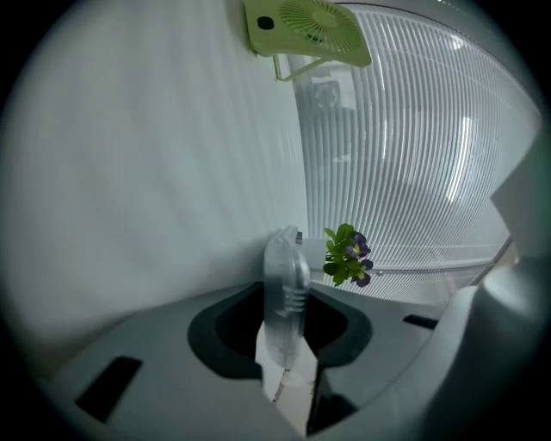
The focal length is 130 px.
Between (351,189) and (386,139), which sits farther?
(351,189)

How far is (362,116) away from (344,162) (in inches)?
5.60

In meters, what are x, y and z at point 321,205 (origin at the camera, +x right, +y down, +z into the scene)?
(0.167, -0.059, 0.468)

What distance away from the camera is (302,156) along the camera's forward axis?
1.262 ft

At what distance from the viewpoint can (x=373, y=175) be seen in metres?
0.34

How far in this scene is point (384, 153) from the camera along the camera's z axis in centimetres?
29.1

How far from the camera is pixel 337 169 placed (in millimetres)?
373

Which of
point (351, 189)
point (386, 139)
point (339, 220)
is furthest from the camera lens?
point (339, 220)

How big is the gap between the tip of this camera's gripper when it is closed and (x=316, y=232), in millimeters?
471

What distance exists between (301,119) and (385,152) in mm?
266

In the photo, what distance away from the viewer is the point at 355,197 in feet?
1.33

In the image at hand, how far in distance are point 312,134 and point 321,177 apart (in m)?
0.14

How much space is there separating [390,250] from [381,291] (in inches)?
16.16

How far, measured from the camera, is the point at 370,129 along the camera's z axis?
0.884ft

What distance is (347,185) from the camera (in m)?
0.39

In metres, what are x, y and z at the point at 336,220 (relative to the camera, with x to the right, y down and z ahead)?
(0.233, -0.001, 0.485)

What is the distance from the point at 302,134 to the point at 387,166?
0.920 feet

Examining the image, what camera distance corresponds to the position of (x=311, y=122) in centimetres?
31.7

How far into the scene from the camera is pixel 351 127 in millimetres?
285

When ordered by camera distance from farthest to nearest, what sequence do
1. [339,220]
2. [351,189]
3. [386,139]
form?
[339,220]
[351,189]
[386,139]

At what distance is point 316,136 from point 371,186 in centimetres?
23.8

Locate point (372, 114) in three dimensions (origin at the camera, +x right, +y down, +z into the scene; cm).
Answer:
(25.8, -28.8, 24.4)

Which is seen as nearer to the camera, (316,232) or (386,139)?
(386,139)

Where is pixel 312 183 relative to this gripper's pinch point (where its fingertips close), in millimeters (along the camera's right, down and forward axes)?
(117, -183, 321)
